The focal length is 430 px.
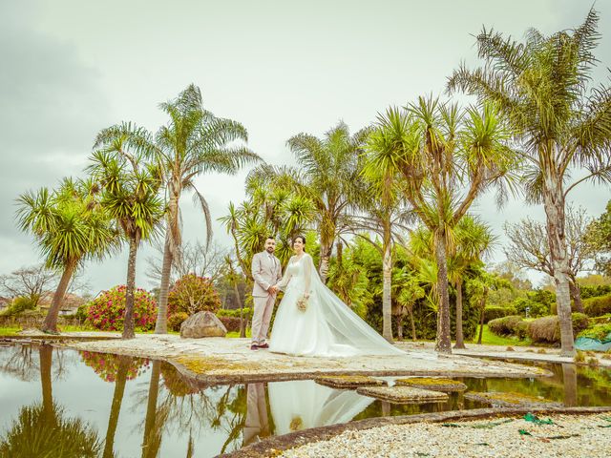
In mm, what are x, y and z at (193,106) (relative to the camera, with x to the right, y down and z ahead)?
(-4956, -5420, 18906)

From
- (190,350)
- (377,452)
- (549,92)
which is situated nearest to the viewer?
(377,452)

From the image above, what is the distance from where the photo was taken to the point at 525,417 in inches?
146

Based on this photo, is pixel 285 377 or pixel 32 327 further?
pixel 32 327

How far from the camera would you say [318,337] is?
882 centimetres

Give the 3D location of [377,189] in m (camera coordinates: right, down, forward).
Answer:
(2.22, -1.22, 13.16)

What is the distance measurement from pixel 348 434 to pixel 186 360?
5.06m

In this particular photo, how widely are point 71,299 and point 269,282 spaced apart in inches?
1659

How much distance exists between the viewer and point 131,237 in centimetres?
1385

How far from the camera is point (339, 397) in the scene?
4.57 metres

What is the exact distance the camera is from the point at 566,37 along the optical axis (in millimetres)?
13688

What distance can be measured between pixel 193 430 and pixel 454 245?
989 centimetres

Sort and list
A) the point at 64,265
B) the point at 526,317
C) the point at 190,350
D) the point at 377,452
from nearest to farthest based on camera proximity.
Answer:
the point at 377,452 → the point at 190,350 → the point at 64,265 → the point at 526,317

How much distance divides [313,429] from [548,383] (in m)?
5.22

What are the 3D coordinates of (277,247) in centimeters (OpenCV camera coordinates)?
(-105, 69, 1596)

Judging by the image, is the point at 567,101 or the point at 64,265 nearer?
the point at 567,101

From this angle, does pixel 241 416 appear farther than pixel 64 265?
No

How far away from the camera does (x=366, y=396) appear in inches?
185

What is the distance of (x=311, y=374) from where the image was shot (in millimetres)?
6035

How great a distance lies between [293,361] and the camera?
761cm

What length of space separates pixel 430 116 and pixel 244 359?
25.5 feet

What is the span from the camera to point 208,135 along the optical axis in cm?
1877

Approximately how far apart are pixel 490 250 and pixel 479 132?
7463 mm
